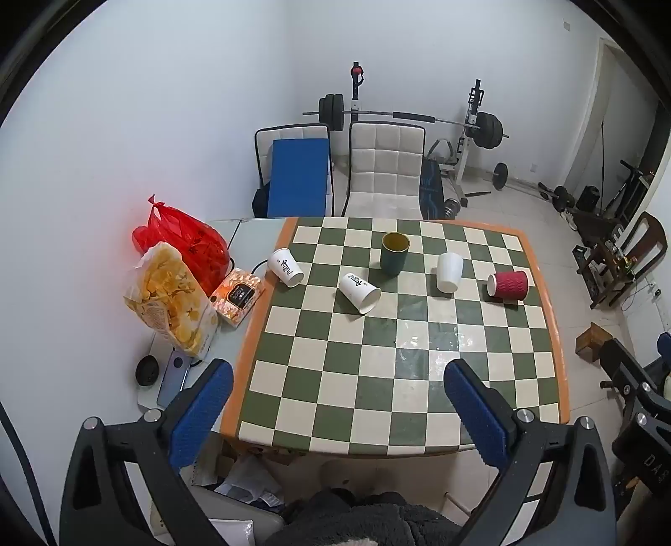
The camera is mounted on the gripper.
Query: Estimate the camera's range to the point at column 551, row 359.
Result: approximately 50.7 centimeters
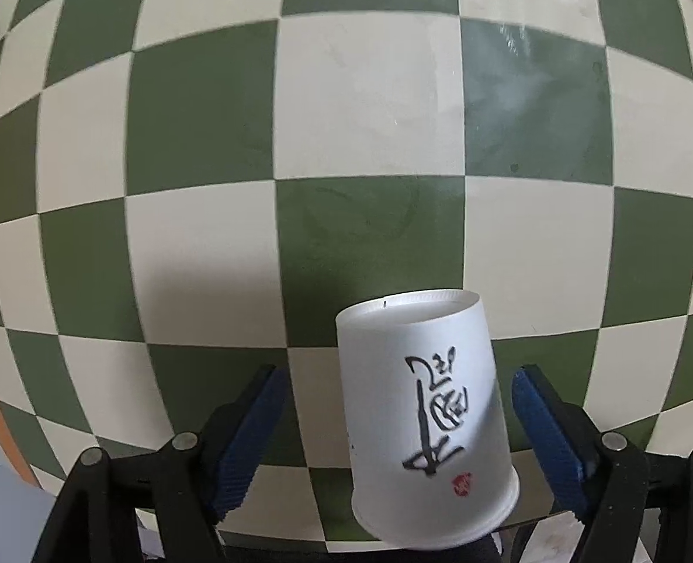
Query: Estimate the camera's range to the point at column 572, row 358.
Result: approximately 16.9 centimeters
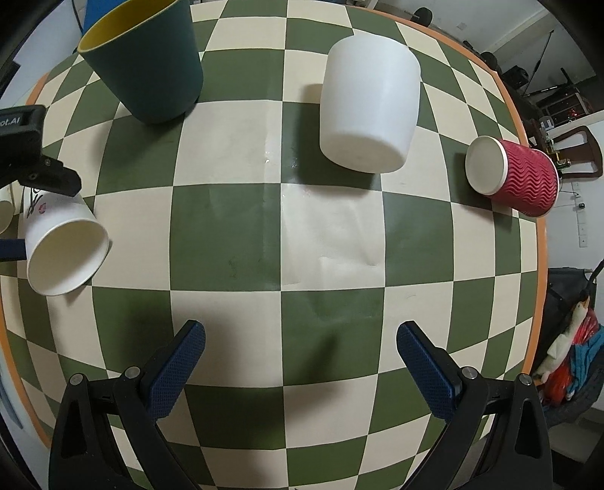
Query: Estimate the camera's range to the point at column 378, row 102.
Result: approximately 10.6 centimeters
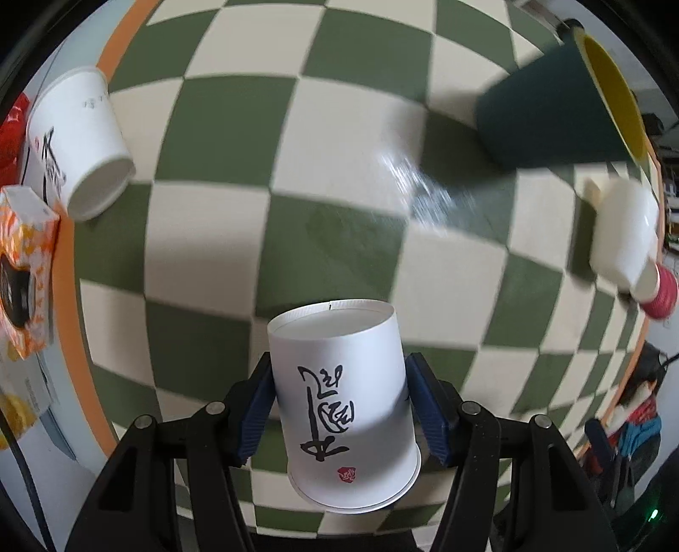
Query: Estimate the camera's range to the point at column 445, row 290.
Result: approximately 15.9 centimeters
